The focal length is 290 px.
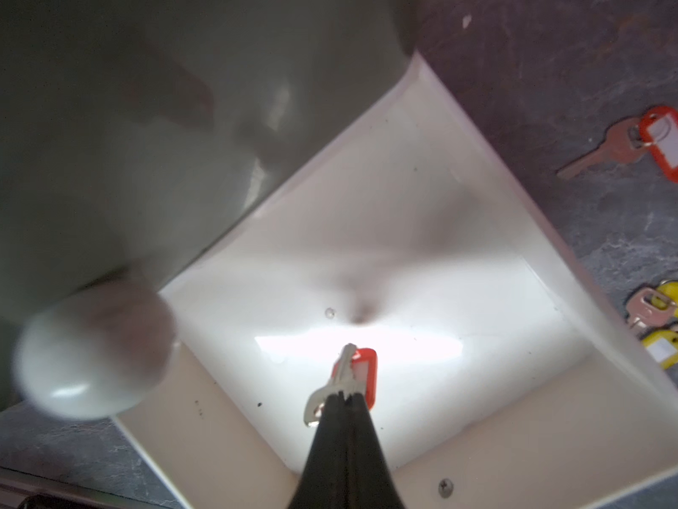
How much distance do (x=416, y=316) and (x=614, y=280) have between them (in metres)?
0.16

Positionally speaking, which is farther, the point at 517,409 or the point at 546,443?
the point at 517,409

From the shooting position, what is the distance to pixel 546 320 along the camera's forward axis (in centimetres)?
14.2

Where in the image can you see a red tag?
(361,369)

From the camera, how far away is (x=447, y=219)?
0.14m

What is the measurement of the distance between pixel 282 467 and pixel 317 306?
0.11 meters

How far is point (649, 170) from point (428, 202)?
6.45 inches

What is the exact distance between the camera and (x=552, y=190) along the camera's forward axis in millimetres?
195

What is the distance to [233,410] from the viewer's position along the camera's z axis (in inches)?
7.41

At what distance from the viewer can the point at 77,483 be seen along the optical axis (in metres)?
0.36

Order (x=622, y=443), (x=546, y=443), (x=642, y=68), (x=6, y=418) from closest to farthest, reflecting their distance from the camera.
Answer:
(x=622, y=443) < (x=546, y=443) < (x=642, y=68) < (x=6, y=418)

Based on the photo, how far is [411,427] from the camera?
0.552 ft

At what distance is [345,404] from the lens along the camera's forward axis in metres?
0.09

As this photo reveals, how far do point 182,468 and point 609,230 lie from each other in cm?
29.1

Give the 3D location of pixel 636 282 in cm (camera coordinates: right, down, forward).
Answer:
(20.4, 1.8, 19.2)

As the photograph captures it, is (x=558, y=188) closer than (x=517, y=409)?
No

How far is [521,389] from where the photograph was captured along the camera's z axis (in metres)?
0.15

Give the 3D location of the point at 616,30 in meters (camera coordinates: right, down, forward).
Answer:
(0.176, -0.132, 0.174)
